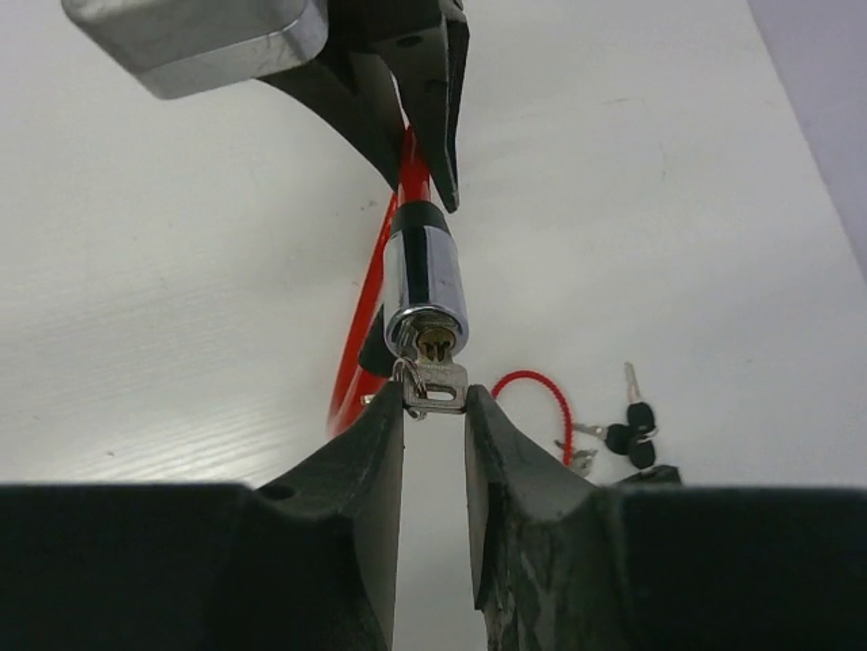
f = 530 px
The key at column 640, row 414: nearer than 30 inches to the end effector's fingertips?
yes

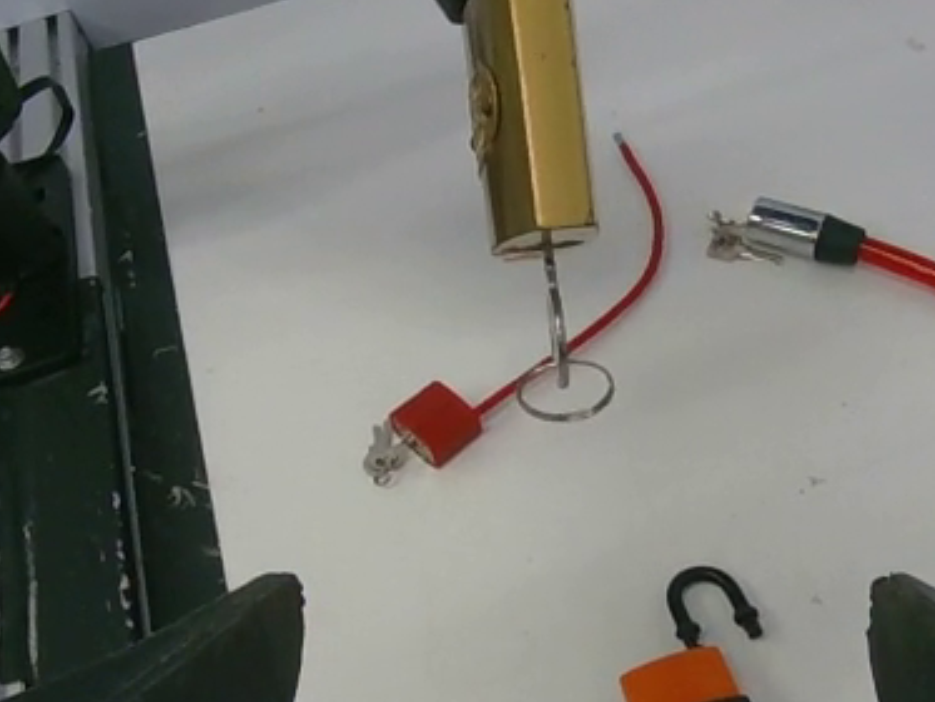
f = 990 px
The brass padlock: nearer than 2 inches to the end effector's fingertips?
no

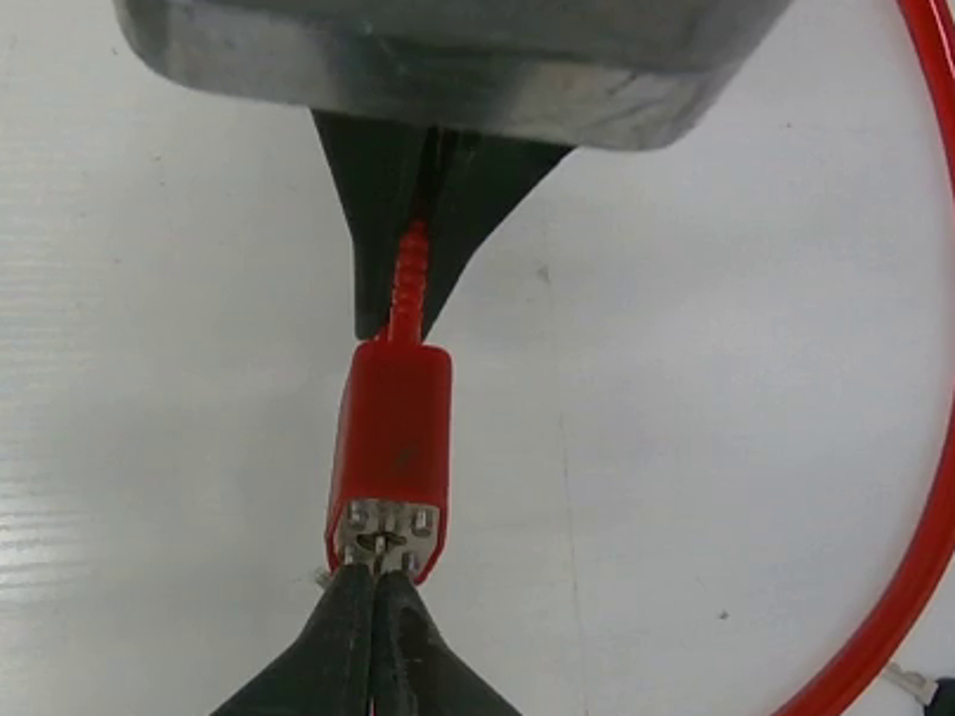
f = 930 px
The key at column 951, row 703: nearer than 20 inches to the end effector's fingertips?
yes

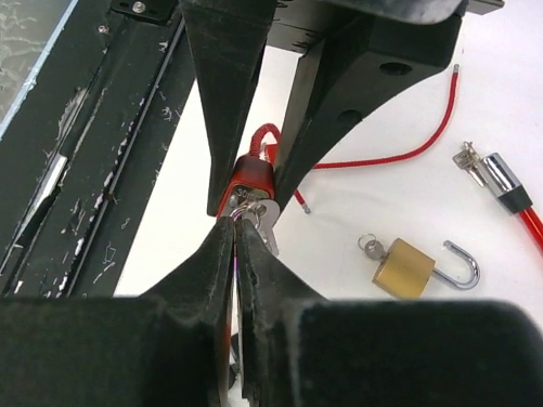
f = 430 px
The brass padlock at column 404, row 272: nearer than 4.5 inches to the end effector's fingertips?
no

